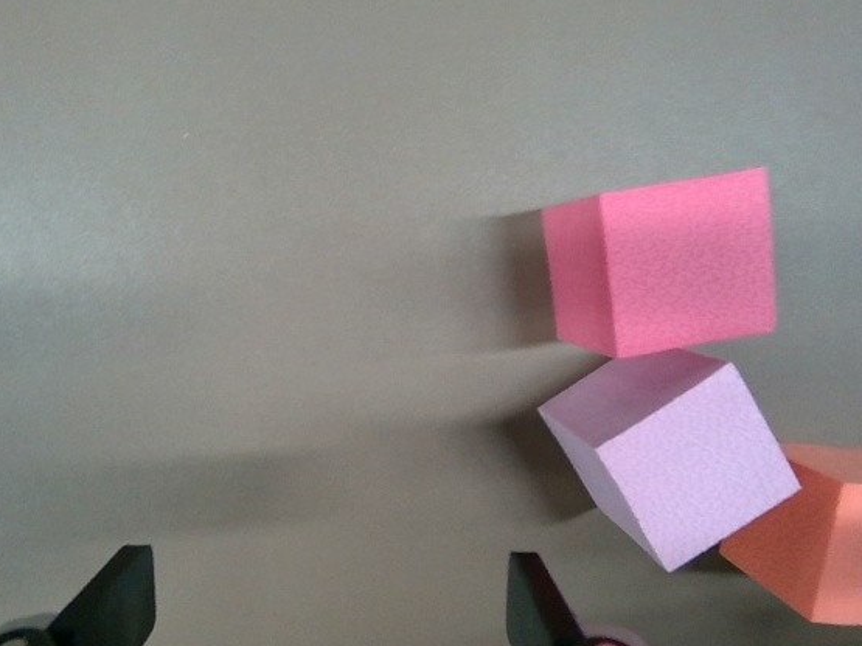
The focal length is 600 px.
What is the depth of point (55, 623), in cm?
11.5
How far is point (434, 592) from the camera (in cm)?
29.1
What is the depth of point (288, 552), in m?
0.284
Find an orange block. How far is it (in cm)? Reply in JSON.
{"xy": [802, 548], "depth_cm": 24.8}
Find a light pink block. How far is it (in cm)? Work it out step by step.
Position in the image: (660, 266)
Endpoints: (651, 187), (677, 346)
Size in the image = √((677 − 651)² + (346 − 187)²) = 161 px
Physical size ≈ 5.8 cm
Depth = focal length × physical size / size in the image = 600 × 5.8 / 161 = 21.6 cm
